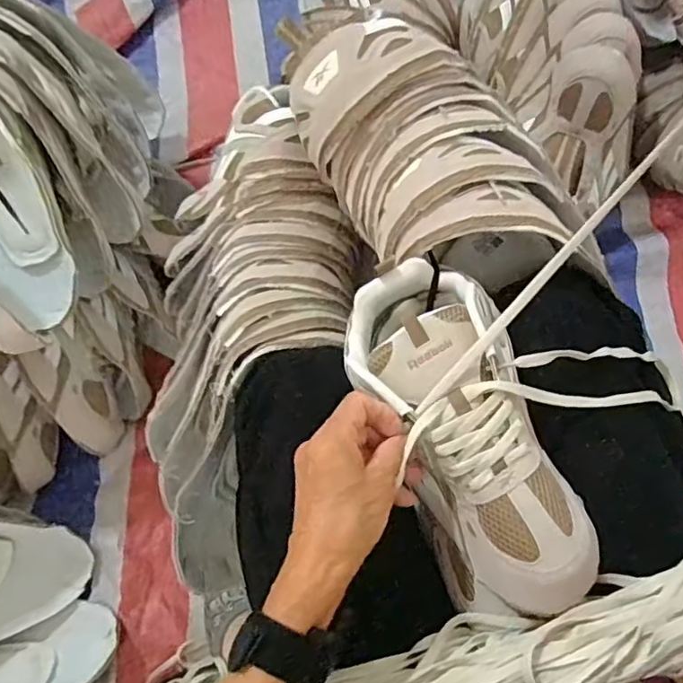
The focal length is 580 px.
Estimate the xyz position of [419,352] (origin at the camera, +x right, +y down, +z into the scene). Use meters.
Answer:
(0.056, 0.008, 0.397)

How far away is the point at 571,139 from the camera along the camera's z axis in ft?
2.16

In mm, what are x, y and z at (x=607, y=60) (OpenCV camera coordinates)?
(294, -309, 612)

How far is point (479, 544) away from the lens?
37.3 cm

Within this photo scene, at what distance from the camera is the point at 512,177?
0.43 meters

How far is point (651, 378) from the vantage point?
0.48 meters

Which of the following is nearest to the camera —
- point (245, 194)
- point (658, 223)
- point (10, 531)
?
point (245, 194)

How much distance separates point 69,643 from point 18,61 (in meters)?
0.60

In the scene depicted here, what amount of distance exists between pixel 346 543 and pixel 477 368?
0.14 metres

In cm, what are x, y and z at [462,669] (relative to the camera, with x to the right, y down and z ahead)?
(7.8, 20.7, 35.3)

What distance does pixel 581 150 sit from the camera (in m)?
0.66

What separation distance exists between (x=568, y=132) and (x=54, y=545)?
2.436 ft

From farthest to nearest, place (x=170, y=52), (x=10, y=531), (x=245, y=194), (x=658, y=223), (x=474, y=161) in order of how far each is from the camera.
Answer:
(x=170, y=52)
(x=658, y=223)
(x=10, y=531)
(x=245, y=194)
(x=474, y=161)

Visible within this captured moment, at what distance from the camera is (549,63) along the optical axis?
68.6cm

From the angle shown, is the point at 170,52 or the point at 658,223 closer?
the point at 658,223

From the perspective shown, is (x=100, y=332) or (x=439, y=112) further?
(x=100, y=332)

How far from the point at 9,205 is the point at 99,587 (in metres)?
0.42

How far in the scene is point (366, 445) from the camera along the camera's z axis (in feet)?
1.26

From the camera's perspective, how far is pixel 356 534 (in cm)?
32.3

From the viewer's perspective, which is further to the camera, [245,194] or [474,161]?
[245,194]

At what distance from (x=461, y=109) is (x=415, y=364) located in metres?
0.22

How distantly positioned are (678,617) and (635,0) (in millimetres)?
771

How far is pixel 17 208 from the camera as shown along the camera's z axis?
651mm
